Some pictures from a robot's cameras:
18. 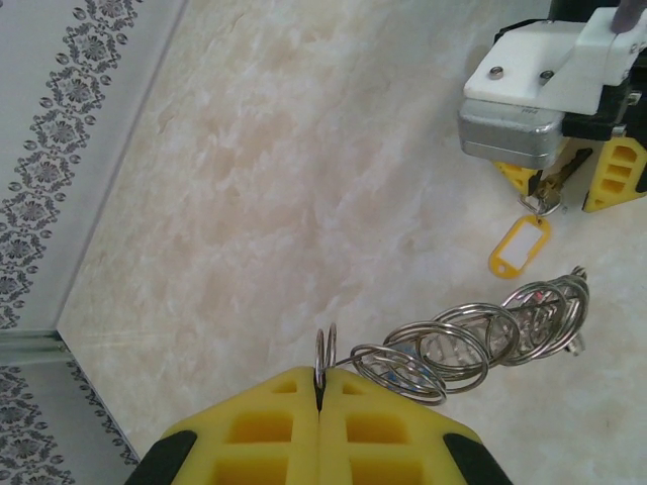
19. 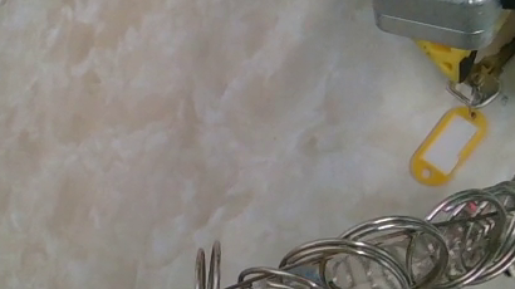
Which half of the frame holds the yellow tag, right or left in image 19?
Right
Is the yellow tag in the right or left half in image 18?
Right
